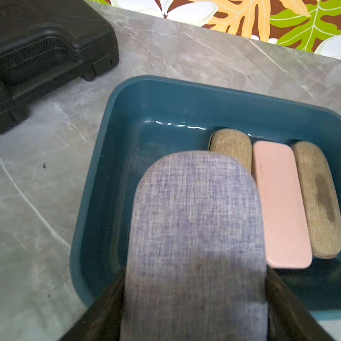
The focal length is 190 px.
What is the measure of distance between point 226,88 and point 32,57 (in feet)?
0.867

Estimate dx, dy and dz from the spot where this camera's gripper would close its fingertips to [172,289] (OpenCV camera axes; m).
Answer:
(-0.011, -0.008, -0.023)

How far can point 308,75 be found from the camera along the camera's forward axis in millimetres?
396

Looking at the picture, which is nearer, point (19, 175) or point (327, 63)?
point (19, 175)

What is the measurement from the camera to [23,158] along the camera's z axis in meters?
0.275

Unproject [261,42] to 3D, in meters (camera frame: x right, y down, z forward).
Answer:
(0.215, -0.281, 0.421)

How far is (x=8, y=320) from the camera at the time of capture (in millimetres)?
213

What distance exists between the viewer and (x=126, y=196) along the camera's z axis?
25.8cm

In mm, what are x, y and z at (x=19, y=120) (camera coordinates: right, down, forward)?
(-198, -63, 284)

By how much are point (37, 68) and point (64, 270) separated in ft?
0.832

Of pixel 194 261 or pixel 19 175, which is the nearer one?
pixel 194 261

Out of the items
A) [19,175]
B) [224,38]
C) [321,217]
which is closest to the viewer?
[321,217]

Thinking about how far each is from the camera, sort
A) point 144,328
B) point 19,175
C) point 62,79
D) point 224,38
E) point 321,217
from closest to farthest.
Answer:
point 144,328, point 321,217, point 19,175, point 62,79, point 224,38

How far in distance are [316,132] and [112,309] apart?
1.169ft

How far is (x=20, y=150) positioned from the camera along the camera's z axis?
0.912 feet

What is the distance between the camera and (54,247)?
239 mm

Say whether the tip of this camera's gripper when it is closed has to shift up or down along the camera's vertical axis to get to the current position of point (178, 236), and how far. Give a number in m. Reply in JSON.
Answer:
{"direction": "up", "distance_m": 0.025}

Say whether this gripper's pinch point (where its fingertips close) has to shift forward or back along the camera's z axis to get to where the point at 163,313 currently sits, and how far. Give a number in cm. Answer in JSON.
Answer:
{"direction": "back", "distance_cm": 2.5}

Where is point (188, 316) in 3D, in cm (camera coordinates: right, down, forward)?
(0.7, 5.0, 6.9)

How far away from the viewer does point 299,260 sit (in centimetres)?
21.7

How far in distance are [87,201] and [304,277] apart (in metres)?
0.282

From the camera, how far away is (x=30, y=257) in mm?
234

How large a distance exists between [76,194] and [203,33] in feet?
1.277

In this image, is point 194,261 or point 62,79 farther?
point 62,79

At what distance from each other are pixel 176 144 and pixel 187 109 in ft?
0.168

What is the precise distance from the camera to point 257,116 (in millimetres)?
283

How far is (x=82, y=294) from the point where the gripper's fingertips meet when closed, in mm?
112
